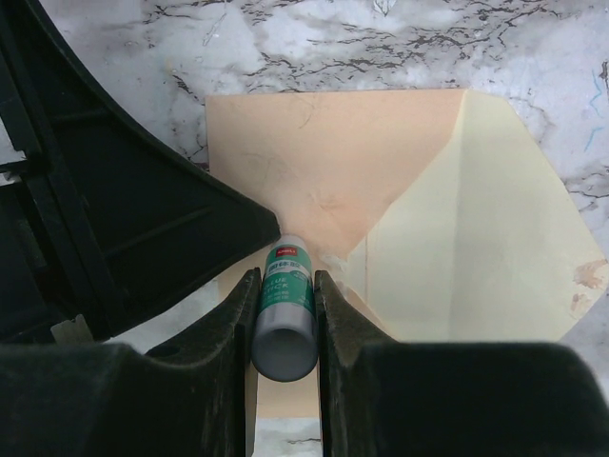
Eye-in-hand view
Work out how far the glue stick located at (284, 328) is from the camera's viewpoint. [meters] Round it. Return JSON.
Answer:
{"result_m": 0.10}
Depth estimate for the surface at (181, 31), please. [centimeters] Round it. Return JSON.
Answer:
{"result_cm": 16}
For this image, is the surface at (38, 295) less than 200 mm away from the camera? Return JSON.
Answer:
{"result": true}
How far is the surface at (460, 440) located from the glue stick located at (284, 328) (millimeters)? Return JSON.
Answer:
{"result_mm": 77}
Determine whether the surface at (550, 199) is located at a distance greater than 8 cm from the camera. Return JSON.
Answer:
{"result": true}
